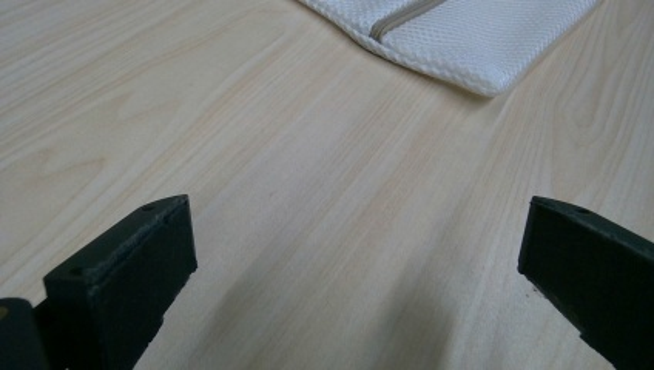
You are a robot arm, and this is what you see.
> Distance of the point at (107, 99) from the lens in mm?
154
> Distance of the point at (202, 154) from the lens in mm?
143
> Distance of the point at (512, 219) from the lens in mm?
137
> Distance of the point at (104, 45) from the lens in mm?
173
